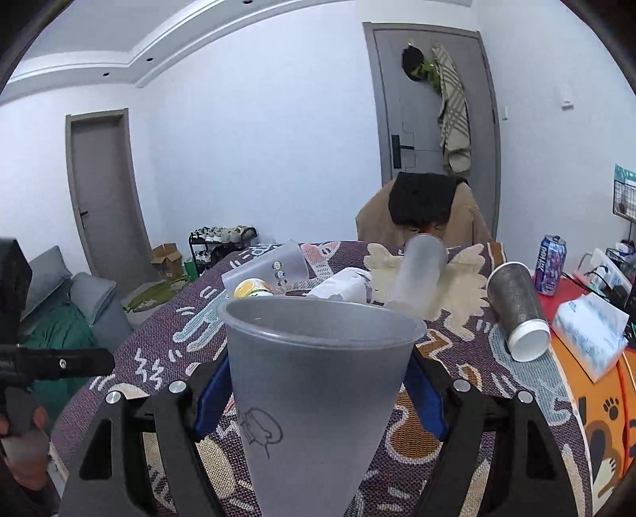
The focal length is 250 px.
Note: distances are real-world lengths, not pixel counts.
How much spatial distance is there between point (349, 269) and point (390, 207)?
0.713 metres

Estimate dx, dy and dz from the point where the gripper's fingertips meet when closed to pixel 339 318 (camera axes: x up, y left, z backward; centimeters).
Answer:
(1.1, -1.1, -0.3)

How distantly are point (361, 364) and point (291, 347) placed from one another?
23 millimetres

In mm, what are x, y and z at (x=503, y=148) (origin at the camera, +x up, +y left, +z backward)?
(855, -1277, -1151)

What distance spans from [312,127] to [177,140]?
4.422 ft

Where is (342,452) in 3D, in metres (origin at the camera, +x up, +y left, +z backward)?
(-0.074, -0.010, -0.080)

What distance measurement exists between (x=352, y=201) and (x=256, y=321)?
1710mm

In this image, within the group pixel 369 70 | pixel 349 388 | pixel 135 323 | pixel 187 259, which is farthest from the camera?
pixel 187 259

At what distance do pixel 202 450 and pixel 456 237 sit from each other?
2.911 ft

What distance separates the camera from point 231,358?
84mm

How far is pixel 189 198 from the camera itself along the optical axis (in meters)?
2.053

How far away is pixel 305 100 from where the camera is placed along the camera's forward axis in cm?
145.1

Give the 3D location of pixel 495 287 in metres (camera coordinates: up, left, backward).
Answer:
(-0.023, -0.268, -0.297)

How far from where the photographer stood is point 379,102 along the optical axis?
132.7cm

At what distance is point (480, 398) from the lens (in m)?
0.063

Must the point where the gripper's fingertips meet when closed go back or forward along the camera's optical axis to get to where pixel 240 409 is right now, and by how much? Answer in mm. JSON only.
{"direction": "back", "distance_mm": 45}

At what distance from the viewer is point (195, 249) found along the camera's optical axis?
2077 mm

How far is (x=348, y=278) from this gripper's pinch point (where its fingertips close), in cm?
23.0

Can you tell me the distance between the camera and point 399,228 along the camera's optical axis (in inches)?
39.07

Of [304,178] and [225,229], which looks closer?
[304,178]

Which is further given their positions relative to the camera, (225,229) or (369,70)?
(225,229)

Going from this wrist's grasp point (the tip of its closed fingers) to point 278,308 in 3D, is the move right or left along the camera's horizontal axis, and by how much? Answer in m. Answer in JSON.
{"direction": "left", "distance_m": 0.022}

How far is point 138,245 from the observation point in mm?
2213

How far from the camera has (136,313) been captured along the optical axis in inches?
72.52

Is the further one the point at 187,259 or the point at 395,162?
the point at 187,259

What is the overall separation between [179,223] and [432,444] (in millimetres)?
2665

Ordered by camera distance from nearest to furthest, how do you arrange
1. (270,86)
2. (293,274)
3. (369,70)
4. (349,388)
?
1. (349,388)
2. (293,274)
3. (369,70)
4. (270,86)
